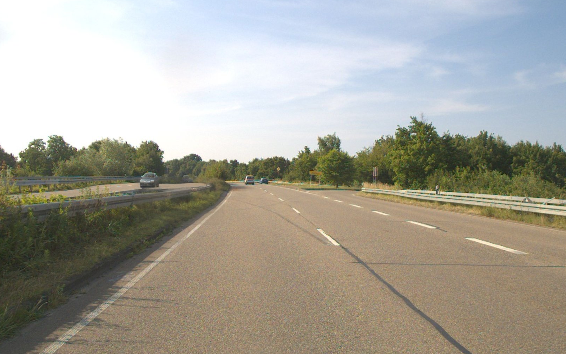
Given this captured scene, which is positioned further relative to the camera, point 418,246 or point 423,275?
point 418,246

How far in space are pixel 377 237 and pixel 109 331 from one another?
9865 millimetres

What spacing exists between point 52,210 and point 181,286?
328 centimetres

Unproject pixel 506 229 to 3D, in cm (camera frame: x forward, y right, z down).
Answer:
(1733, 680, 153)

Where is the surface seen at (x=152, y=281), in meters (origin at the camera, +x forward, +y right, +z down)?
(8.27, -1.91, 1.46)

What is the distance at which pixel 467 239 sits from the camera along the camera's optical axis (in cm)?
1416

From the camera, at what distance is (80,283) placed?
7783 mm

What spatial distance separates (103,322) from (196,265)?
12.3 feet

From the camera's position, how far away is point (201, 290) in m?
7.66

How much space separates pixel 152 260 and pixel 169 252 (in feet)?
3.79

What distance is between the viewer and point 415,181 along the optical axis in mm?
59161

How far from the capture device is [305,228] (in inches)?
670

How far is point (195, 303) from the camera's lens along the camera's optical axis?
22.5 feet

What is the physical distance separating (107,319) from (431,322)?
3.42m

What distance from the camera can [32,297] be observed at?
624 cm

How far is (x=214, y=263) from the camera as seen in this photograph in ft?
32.9

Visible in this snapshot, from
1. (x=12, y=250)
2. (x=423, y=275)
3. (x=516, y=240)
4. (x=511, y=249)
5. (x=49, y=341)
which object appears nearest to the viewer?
(x=49, y=341)

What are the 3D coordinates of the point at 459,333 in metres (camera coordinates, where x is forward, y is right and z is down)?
(5.65, 1.75, 1.48)

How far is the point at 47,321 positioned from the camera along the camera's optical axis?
19.4ft

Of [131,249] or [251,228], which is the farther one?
[251,228]

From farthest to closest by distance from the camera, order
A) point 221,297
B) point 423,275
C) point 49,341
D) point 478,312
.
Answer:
point 423,275 > point 221,297 > point 478,312 > point 49,341

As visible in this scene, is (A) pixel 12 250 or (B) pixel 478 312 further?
(A) pixel 12 250

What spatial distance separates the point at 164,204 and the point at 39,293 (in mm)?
19655
